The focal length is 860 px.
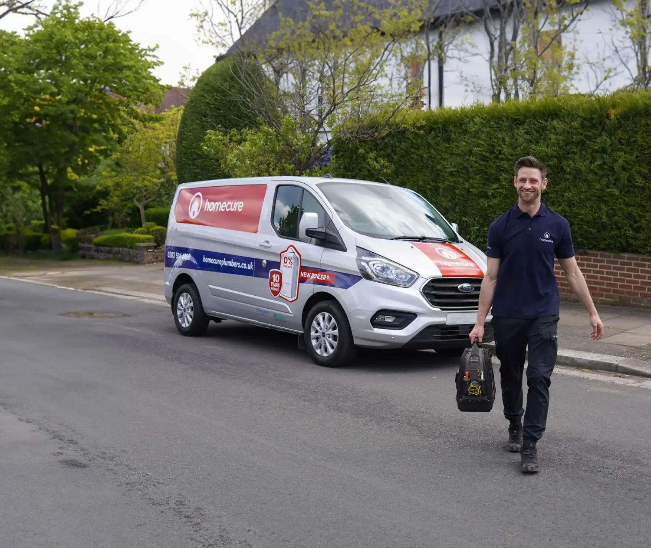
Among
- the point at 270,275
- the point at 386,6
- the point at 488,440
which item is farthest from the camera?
the point at 386,6

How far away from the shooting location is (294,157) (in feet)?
51.2

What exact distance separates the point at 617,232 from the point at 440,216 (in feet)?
12.8

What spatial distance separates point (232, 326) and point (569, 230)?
7.50 m

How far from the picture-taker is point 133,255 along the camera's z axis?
25.2 meters

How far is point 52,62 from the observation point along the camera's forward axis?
27.0 metres

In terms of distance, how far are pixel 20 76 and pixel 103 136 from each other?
3.44 m

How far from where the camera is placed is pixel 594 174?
41.8ft

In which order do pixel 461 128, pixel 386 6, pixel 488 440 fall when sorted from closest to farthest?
1. pixel 488 440
2. pixel 461 128
3. pixel 386 6

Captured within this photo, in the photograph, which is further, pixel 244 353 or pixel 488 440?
pixel 244 353

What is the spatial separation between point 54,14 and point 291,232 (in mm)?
20838

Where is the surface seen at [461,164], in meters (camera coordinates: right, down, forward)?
(2.29, -1.85, 14.52)

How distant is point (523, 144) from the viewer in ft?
44.4

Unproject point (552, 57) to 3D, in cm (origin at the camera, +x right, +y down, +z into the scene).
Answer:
(563, -538, 2134)

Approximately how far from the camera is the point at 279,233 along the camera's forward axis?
9.73 meters

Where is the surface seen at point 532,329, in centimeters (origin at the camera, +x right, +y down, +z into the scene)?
(129, 35, 538)

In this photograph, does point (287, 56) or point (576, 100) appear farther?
point (287, 56)

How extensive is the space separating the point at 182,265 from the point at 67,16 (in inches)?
748

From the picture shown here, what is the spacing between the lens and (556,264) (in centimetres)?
1417

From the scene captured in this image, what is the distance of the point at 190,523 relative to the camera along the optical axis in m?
4.46

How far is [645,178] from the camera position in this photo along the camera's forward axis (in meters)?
12.1

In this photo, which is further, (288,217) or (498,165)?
(498,165)

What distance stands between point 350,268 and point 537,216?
356cm
